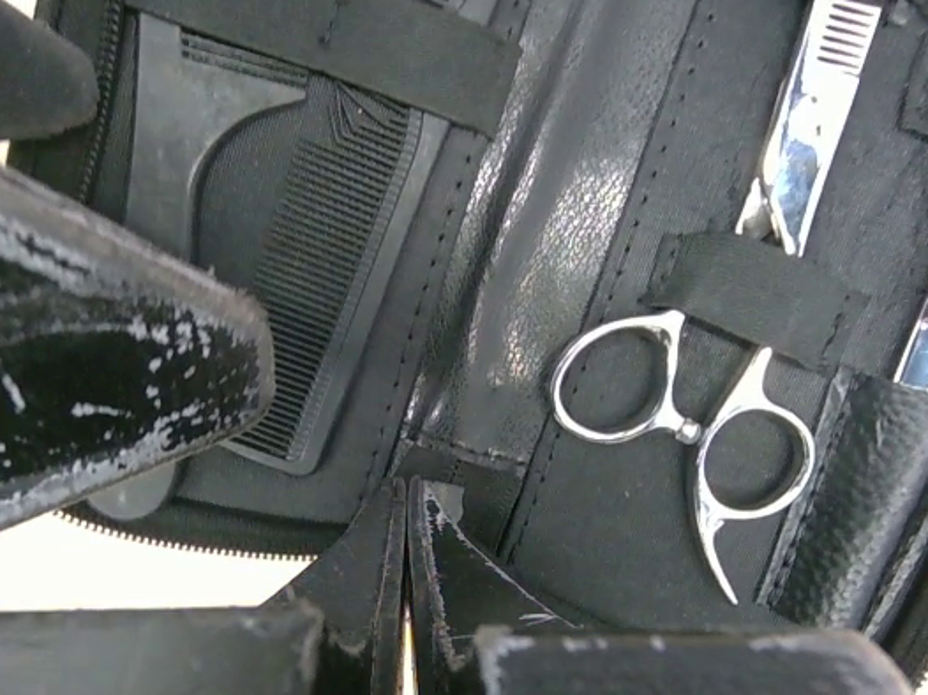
Advance the TCP 0.03 m along its approach direction: would it remain short of the black zippered fabric case at 429,224?
[A] Yes [B] No
[A] Yes
In the left-right direction, how far is the black zippered fabric case at 429,224 from the fingers? I need it in m.
Right: 0.004 m.
